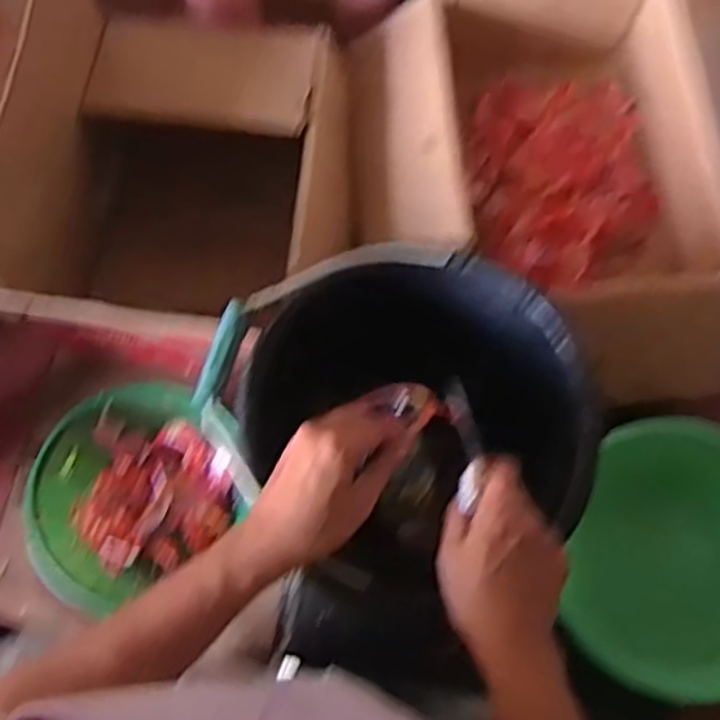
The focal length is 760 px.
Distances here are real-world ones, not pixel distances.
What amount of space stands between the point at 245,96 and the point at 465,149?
10.26 inches

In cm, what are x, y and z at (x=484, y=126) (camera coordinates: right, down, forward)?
(14.0, -26.5, 88.2)

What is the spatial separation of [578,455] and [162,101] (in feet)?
1.756

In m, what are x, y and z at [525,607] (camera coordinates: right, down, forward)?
(0.104, 0.158, 0.490)

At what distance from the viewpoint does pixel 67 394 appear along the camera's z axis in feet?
2.618

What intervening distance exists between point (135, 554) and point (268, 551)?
31.8 centimetres

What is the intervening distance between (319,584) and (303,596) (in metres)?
0.019

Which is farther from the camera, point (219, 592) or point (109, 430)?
point (109, 430)

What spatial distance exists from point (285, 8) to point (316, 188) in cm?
38.4

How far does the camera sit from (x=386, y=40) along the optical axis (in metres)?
0.832

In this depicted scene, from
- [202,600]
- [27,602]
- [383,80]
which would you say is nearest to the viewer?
[202,600]

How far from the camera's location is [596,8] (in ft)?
2.878

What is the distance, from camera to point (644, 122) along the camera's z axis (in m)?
0.889

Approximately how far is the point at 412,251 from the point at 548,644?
1.006 feet

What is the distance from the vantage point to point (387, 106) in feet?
2.680

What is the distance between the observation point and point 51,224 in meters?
0.758

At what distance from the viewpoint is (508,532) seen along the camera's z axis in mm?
500

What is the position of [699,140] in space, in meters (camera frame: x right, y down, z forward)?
(0.344, -0.223, 0.809)

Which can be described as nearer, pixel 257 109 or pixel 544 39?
pixel 257 109

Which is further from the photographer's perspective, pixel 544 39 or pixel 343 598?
pixel 544 39

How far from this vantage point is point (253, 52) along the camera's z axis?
0.772 meters

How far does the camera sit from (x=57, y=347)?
0.812 m

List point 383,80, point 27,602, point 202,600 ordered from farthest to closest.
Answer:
point 383,80, point 27,602, point 202,600
